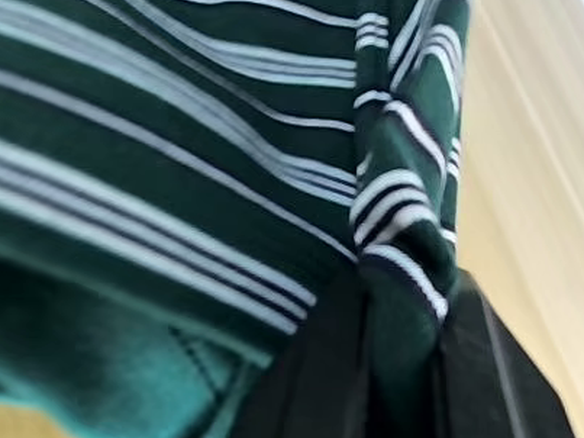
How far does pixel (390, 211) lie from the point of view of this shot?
roughly 7 cm
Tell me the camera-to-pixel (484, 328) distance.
roughly 6 cm
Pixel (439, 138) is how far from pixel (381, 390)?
roughly 5 cm
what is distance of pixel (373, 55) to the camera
roughly 12 cm
